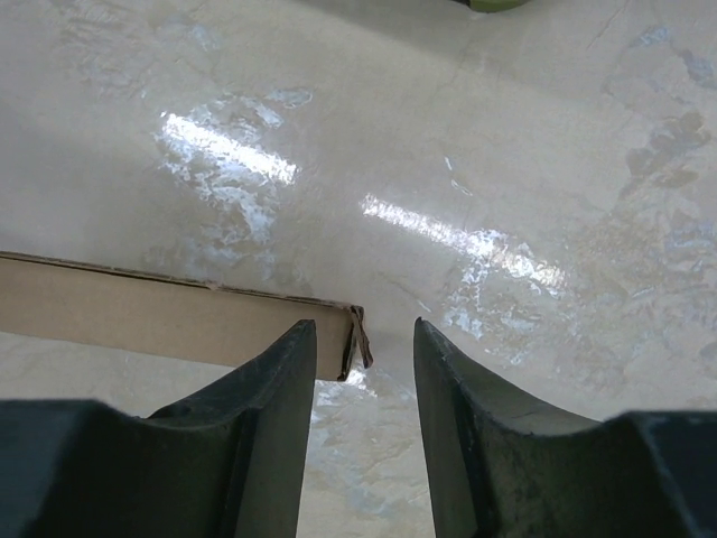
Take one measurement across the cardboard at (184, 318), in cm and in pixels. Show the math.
Physical span: about 3.2 cm
Endpoints: (178, 357), (190, 280)
Span in the image = sqrt((190 - 178)^2 + (357 - 280)^2) = 78 px
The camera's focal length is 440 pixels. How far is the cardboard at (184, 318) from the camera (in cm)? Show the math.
Distance = focal length * physical span / span in the image = 440 * 3.2 / 78 = 18.1 cm
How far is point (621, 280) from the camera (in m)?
0.299
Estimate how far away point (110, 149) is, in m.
0.311
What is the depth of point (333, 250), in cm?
30.7
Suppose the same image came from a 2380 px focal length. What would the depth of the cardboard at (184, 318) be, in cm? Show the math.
Distance = focal length * physical span / span in the image = 2380 * 3.2 / 78 = 97.6 cm
